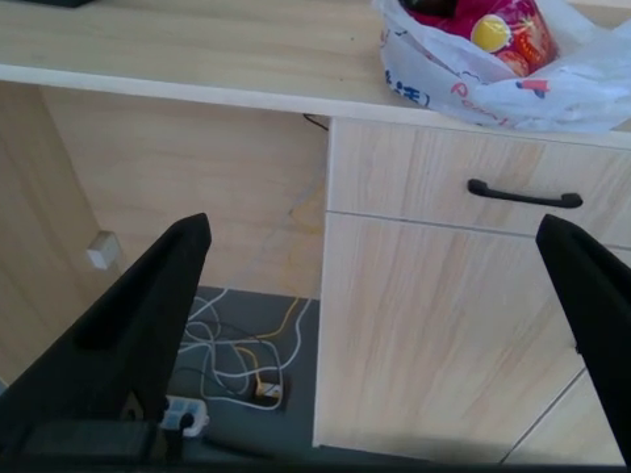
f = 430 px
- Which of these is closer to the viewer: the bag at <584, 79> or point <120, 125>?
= bag at <584, 79>
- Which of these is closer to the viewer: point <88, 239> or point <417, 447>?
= point <417, 447>
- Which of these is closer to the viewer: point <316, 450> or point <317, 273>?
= point <316, 450>
